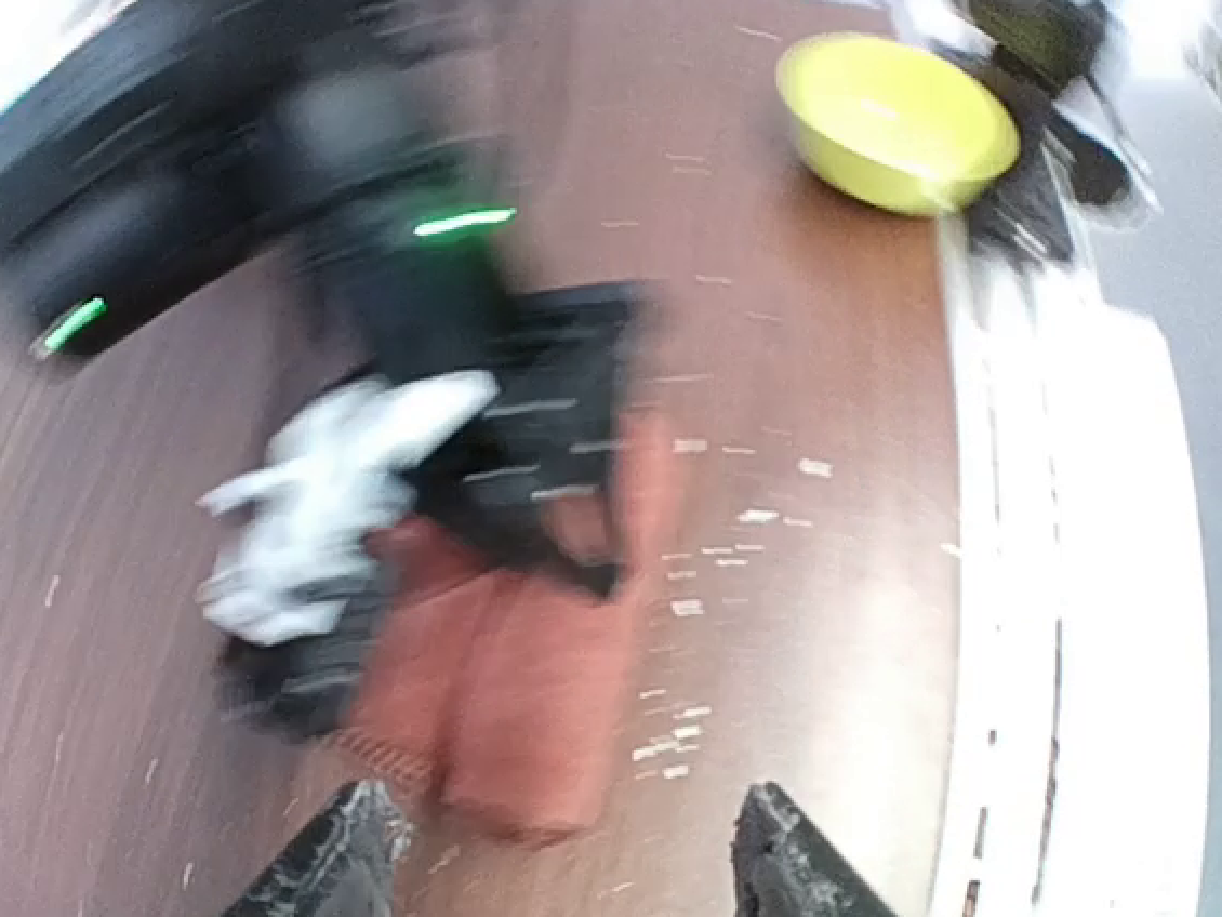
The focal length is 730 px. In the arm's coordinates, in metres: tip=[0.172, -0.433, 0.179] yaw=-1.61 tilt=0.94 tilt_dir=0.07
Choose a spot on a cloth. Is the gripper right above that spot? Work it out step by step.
Cloth: pixel (500, 671)
Where the gripper would land: (624, 816)
Offset right in the picture ≈ -0.039 m
Offset up in the picture ≈ 0.049 m
Picture right, in the arm's axes = (cos(yaw), sin(yaw)) = (cos(-1.61), sin(-1.61)) = (-0.039, -0.999)
Picture up, in the arm's axes = (-sin(yaw), cos(yaw)) = (0.999, -0.039)
Move = offset right × picture right + offset up × picture up = -0.039 × (-0.039, -0.999) + 0.049 × (0.999, -0.039) = (0.050, 0.037) m
New position = tip + move = (0.172, -0.433) + (0.050, 0.037) = (0.222, -0.396) m
Length of the move = √(0.050² + 0.037²) = 0.062 m
Lined up (within 0.02 m)? 0.062 ≥ 0.02, so no
